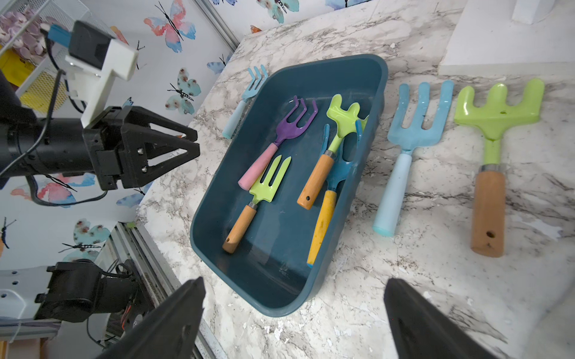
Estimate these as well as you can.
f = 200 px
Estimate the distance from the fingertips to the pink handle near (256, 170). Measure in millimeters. Approximately 291 mm.
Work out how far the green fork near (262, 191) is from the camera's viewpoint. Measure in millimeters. Approximately 371 mm.
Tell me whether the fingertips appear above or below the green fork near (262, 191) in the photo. Below.
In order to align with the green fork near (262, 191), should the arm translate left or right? Left.
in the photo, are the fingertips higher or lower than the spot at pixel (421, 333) Higher.
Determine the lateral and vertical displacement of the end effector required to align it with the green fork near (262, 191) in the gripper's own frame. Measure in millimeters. 51 mm left and 98 mm down.
